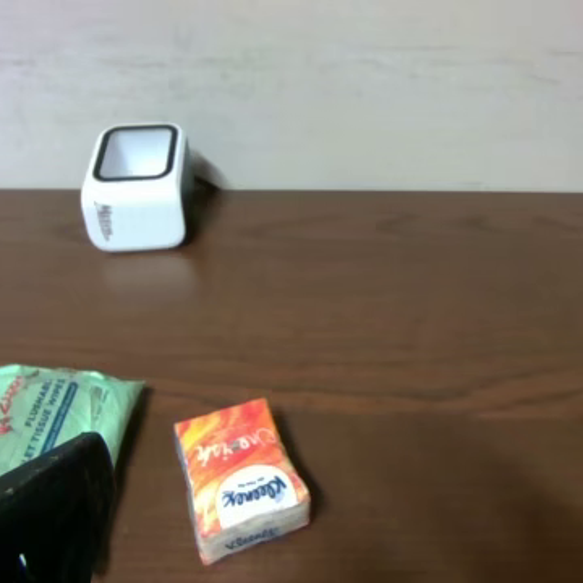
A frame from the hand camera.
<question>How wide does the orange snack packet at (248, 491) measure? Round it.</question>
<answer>5 cm</answer>
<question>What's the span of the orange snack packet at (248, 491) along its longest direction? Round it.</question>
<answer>7 cm</answer>
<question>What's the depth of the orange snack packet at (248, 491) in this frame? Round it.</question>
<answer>24 cm</answer>
